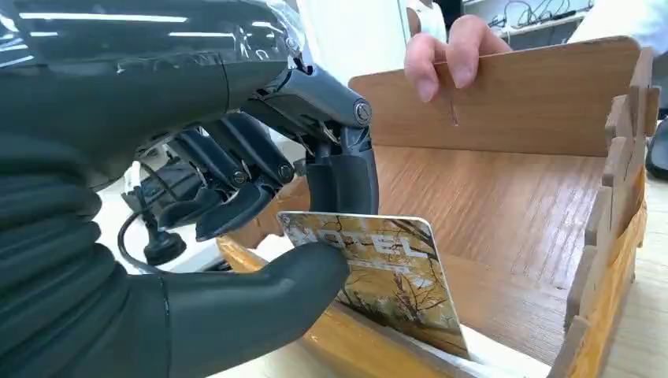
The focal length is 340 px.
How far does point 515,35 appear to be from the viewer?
1.939 m

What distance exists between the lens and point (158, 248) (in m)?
0.307

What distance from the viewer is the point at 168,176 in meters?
0.551
